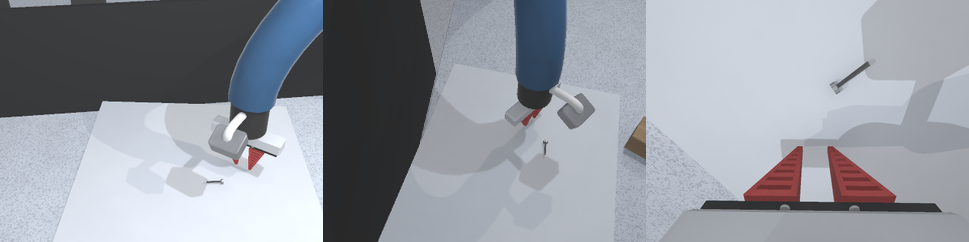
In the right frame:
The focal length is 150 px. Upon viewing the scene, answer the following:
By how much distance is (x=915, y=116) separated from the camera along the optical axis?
12.4cm

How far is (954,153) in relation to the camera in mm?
137

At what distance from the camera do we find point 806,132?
0.14m

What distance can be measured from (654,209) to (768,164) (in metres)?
0.19

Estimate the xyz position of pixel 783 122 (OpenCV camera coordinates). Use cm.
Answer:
(-2.2, 0.1, 13.3)

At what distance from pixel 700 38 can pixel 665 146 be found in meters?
0.12

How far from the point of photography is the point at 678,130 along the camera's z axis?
0.470 feet

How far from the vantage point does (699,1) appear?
3.87 inches

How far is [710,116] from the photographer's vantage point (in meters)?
0.14

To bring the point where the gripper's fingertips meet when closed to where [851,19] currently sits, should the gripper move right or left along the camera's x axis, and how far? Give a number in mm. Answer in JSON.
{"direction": "right", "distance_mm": 22}

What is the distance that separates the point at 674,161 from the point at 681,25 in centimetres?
14.1

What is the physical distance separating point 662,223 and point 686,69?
247 millimetres

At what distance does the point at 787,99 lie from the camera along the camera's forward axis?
124 mm

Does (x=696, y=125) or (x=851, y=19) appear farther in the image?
(x=696, y=125)

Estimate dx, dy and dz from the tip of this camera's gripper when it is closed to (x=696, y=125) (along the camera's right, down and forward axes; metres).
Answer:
(-0.113, -0.021, 0.003)

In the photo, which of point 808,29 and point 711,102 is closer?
point 808,29

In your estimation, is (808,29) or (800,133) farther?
(800,133)

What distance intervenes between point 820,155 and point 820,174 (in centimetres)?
2.5

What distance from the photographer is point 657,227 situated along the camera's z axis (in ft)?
0.73

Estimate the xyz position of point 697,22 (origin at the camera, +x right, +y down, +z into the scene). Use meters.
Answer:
(-0.078, -0.070, 0.104)

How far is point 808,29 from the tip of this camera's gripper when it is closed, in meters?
0.10

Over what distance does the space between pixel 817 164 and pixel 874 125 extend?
67mm

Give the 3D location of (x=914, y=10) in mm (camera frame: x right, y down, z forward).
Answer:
(69, -71, 94)

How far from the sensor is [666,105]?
0.434 ft
